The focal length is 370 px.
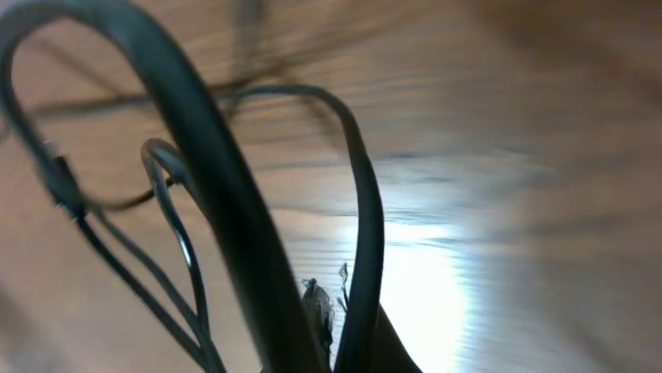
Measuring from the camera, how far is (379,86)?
0.183 metres

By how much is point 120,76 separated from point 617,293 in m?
0.314

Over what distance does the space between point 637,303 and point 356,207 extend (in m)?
0.137

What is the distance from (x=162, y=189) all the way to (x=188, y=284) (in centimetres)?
8.1

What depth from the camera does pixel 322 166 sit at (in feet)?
0.688

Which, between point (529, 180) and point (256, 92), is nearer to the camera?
point (529, 180)

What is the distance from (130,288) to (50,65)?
0.189 meters

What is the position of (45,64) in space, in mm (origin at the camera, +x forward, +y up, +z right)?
(284, 94, -220)

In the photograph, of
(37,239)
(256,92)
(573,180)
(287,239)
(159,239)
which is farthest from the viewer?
(37,239)

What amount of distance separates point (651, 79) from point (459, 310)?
13.5 centimetres

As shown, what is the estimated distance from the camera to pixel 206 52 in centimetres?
21.9

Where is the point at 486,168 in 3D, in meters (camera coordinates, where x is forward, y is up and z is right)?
(0.173, 0.008, 0.073)

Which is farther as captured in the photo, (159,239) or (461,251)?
(159,239)

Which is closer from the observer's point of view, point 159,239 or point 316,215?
point 316,215

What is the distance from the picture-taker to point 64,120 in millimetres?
295

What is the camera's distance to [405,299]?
0.214 metres

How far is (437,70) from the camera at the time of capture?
169mm

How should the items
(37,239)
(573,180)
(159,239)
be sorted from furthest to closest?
(37,239) > (159,239) > (573,180)

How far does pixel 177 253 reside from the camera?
0.943 feet

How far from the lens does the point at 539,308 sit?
7.21 inches

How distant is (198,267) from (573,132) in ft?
0.833

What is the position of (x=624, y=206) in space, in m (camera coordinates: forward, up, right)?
(0.154, -0.008, 0.124)

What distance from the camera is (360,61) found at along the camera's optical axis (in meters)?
0.182
